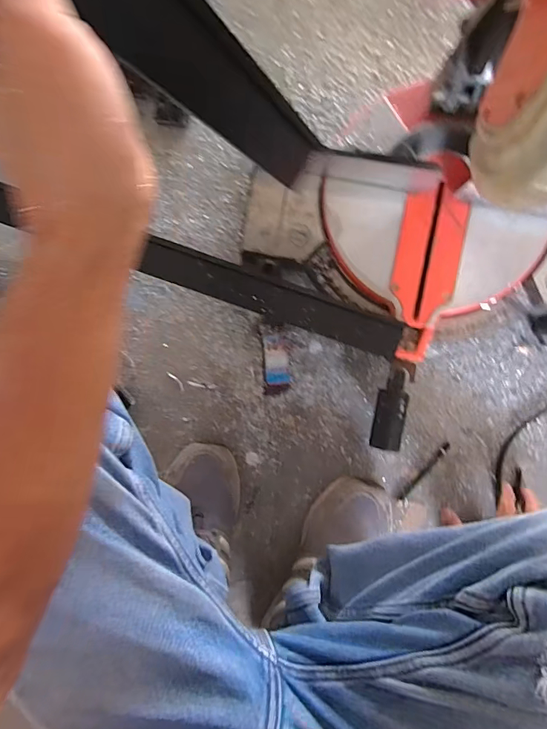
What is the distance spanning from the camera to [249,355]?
59.1 cm

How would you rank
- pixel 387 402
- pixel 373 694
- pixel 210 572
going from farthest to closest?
1. pixel 387 402
2. pixel 210 572
3. pixel 373 694

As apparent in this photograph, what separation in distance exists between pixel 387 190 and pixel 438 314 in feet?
0.510

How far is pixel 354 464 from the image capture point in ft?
1.938

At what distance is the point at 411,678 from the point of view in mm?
302

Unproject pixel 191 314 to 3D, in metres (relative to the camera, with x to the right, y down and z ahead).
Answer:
(-0.112, -0.069, 0.594)

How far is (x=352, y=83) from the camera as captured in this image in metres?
0.566

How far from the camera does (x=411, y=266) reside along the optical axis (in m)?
0.506

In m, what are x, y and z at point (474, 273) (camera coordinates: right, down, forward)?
(0.234, -0.106, 0.503)

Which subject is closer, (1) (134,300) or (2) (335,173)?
(2) (335,173)

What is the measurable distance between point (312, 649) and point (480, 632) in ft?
0.496

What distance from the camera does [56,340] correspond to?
188 millimetres

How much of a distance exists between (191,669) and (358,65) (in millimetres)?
684

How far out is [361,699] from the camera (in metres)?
0.327

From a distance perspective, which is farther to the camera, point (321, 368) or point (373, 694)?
point (321, 368)

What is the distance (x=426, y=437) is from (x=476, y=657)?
0.329 metres

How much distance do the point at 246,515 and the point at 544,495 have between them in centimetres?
39.7

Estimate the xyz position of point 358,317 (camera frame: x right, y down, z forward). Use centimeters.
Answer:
(9.7, -5.5, 49.9)

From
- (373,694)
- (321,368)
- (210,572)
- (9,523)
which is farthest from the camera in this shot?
(321,368)

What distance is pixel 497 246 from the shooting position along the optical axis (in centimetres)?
49.8

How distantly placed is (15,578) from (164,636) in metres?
0.140

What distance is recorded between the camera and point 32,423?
20.1 centimetres

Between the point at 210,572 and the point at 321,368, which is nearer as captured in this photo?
the point at 210,572
